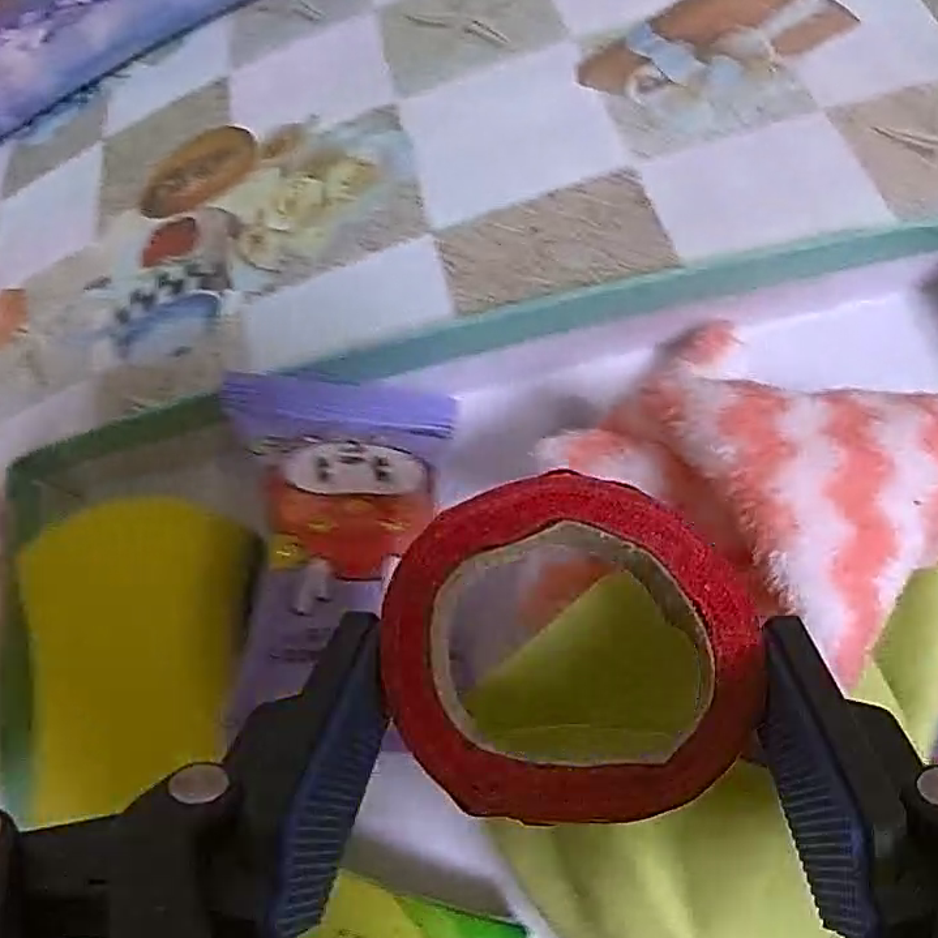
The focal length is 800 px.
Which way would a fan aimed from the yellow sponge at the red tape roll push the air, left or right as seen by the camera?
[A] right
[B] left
A
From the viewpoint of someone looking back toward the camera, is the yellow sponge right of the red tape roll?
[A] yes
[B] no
A
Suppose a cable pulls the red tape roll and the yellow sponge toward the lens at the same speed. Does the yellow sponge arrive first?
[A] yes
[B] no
B
